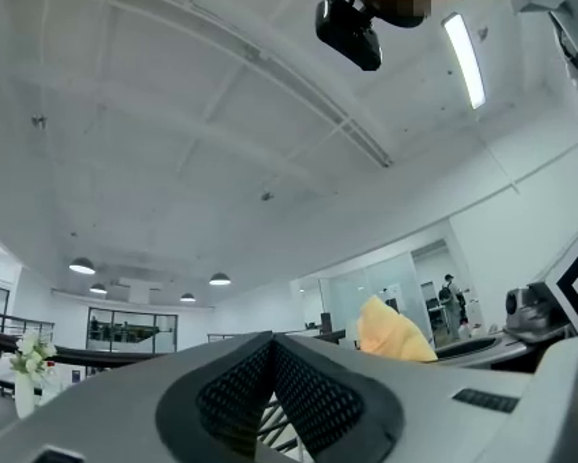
> Range to pixel (382, 211), in feet?
10.6 ft, roughly.
> In the actual world, pixel (382, 211) is how far from pixel (123, 237), in feet?
My estimate is 18.6 ft.
> Which is at a greater distance from the camera, pixel (93, 312) or pixel (267, 82)?
Pixel (93, 312) is the more distant one.
> depth from camera for pixel (123, 237)
Report lengths in feet.
Depth: 13.4 ft.
> How far back from pixel (101, 115) is pixel (150, 290) along the optical axis, in feet?
Looks like 12.0 ft.
> How far away from the viewer does pixel (369, 203) sit, in feet?
The camera is 11.2 ft from pixel (369, 203).
